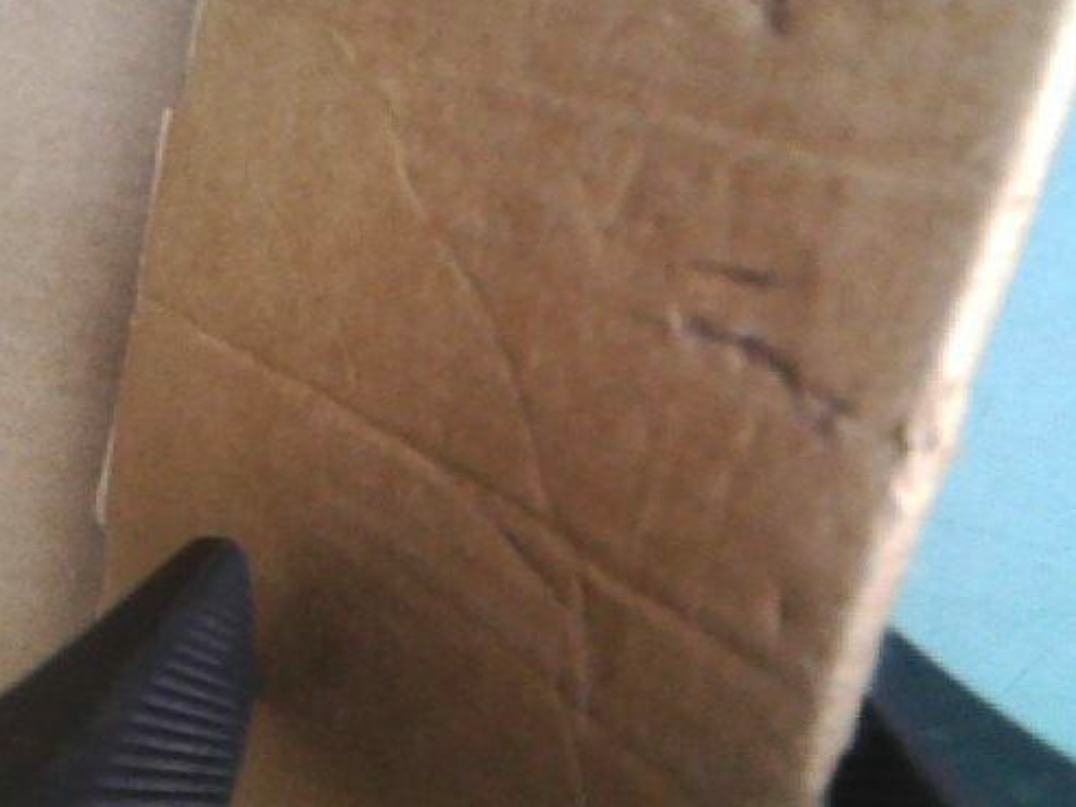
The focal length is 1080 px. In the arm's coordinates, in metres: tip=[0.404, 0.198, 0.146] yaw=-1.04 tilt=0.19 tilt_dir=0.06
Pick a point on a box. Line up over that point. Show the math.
Box: at (620, 300)
Going straight down, the gripper lands at: (497, 620)
Offset right in the picture: about 0.009 m
Offset up in the picture: about 0.040 m
Picture right, in the arm's axes = (cos(yaw), sin(yaw)) = (cos(-1.04), sin(-1.04)) = (0.506, -0.862)
Picture up, in the arm's axes = (-sin(yaw), cos(yaw)) = (0.862, 0.506)
Move = offset right * picture right + offset up * picture up = 0.009 * (0.506, -0.862) + 0.040 * (0.862, 0.506) = (0.039, 0.012) m
Target = tip + move = (0.404, 0.198) + (0.039, 0.012) = (0.443, 0.210) m
Distance to move = sqrt(0.039^2 + 0.012^2) = 0.041 m
Lined up before the move (within 0.02 m)? 0.041 >= 0.02, so no
